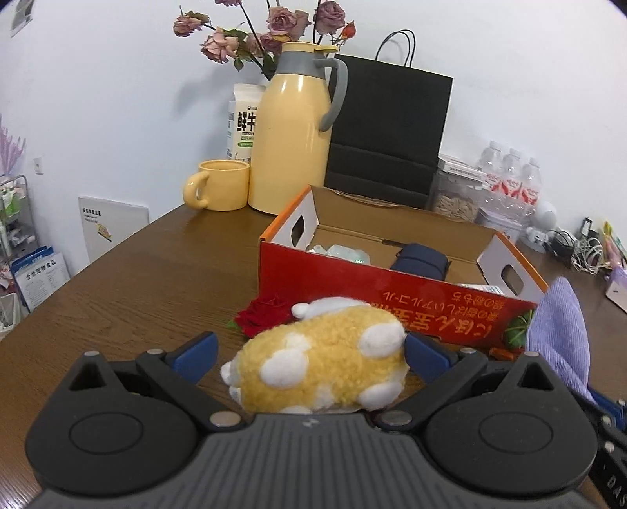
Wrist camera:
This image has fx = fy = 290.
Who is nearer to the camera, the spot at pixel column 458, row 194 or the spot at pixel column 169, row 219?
the spot at pixel column 169, row 219

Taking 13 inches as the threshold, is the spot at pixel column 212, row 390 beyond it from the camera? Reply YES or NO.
NO

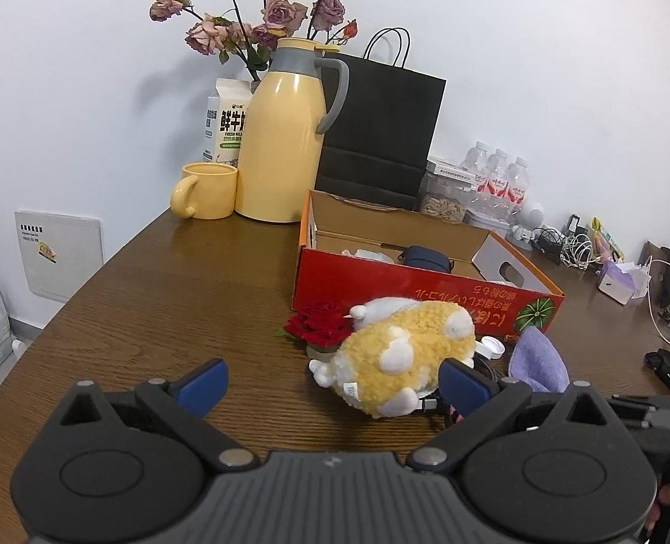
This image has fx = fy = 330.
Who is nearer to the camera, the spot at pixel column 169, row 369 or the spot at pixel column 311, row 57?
the spot at pixel column 169, row 369

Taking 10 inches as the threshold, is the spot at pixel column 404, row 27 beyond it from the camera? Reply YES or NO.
YES

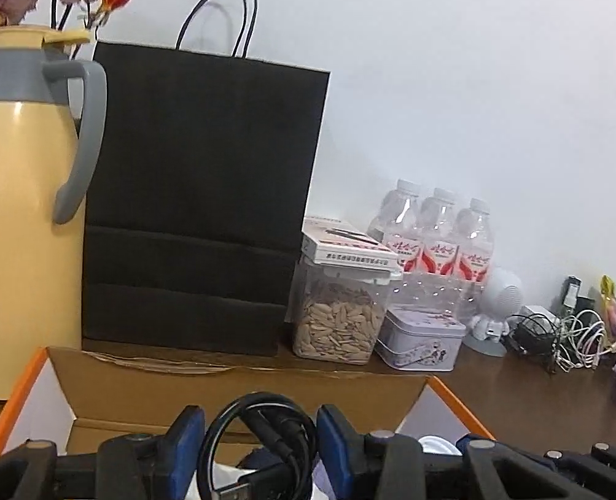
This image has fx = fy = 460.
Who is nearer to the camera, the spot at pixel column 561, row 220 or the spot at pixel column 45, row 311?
the spot at pixel column 45, row 311

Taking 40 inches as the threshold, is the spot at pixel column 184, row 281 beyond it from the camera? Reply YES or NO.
NO

